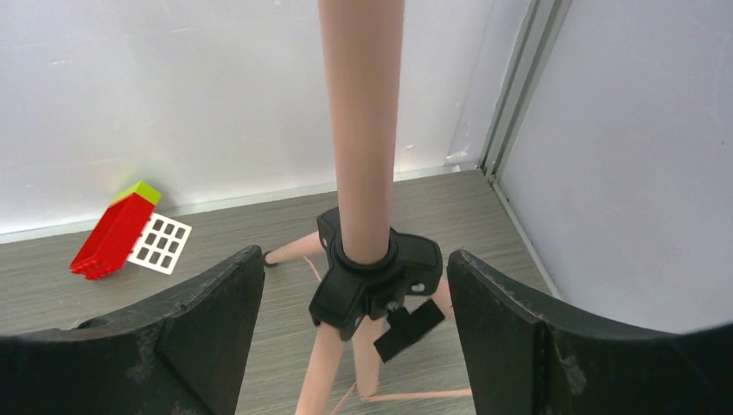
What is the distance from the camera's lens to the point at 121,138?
1.456 feet

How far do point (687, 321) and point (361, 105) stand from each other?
1.210 ft

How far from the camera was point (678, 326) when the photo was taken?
1.059 ft

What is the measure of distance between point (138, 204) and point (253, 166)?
0.492 feet

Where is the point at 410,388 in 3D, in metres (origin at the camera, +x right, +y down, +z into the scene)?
(0.049, 0.179, 0.379)

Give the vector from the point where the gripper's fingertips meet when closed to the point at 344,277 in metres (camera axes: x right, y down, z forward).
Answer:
(-0.004, 0.008, 0.003)

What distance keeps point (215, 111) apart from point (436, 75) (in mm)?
271

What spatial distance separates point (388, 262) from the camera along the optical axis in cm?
15.2

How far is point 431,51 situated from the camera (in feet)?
1.438

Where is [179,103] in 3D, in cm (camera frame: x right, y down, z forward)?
(-20.8, -12.4, 42.4)

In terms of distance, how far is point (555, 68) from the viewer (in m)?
0.427

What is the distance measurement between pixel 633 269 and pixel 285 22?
0.423 m

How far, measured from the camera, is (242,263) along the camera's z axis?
123 millimetres

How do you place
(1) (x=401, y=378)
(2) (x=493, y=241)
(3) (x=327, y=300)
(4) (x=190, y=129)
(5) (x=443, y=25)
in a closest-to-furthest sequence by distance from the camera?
(3) (x=327, y=300)
(1) (x=401, y=378)
(5) (x=443, y=25)
(4) (x=190, y=129)
(2) (x=493, y=241)

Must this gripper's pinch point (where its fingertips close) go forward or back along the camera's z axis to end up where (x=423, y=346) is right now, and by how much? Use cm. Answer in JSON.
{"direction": "forward", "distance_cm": 25.6}

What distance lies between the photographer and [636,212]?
348 mm

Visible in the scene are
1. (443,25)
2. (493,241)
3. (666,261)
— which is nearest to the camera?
(666,261)

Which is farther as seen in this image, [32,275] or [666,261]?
[32,275]

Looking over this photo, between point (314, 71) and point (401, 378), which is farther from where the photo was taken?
point (314, 71)

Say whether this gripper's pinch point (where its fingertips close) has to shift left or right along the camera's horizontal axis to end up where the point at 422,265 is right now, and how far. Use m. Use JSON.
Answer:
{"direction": "right", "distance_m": 0.029}

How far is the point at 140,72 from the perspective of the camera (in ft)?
1.278

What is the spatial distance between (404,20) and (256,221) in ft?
1.023

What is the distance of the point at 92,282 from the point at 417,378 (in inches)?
15.94

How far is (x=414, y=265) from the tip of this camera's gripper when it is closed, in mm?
27

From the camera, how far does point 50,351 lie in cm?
4.7

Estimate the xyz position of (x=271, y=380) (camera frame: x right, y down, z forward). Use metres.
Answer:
(-0.093, 0.174, 0.385)

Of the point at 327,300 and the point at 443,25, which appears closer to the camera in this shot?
the point at 327,300
